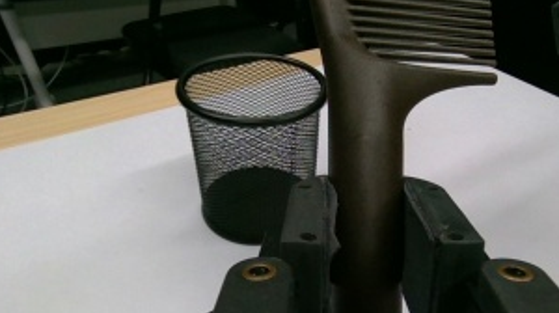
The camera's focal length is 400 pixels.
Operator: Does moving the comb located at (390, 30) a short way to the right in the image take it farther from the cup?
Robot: Yes.
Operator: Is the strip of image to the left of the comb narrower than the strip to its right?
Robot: No.
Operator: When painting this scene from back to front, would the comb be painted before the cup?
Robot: No.
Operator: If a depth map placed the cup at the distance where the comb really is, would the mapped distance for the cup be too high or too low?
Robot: Too low.
